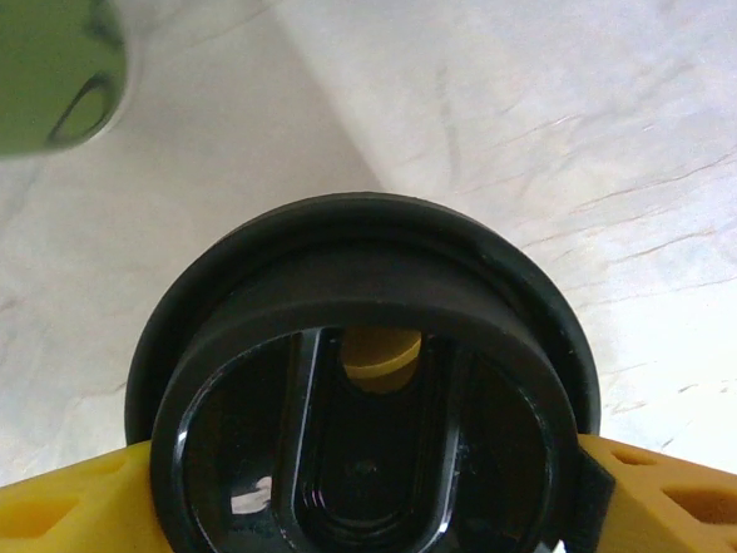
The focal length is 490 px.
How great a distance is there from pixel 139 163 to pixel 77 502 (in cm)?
14.6

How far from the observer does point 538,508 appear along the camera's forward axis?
83mm

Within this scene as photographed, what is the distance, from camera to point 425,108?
0.18m

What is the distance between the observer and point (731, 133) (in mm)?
189

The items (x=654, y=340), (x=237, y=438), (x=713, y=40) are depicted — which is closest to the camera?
(x=237, y=438)

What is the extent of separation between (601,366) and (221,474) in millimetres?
178

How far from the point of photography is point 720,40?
0.18m

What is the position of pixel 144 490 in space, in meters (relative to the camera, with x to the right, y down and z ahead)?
(-0.036, 0.035, 0.078)

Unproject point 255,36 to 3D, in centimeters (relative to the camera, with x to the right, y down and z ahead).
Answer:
(-4.1, -8.6, 17.5)

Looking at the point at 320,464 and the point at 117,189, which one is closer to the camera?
the point at 320,464

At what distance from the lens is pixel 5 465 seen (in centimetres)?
21.1

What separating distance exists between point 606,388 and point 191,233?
184 millimetres

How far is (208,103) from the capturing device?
0.18 metres

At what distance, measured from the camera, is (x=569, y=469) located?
0.269 ft

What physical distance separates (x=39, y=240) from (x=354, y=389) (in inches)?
6.66

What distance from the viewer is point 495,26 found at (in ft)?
0.58

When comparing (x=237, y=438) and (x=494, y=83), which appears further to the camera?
(x=494, y=83)

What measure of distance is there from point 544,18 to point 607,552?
17.2 centimetres

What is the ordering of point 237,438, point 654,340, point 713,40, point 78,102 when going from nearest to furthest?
point 237,438
point 78,102
point 713,40
point 654,340

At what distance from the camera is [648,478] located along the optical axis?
0.07m

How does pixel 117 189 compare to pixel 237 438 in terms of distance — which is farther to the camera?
pixel 117 189

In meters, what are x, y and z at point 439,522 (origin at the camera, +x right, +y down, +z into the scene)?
(0.012, 0.042, 0.084)

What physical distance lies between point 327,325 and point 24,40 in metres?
0.10
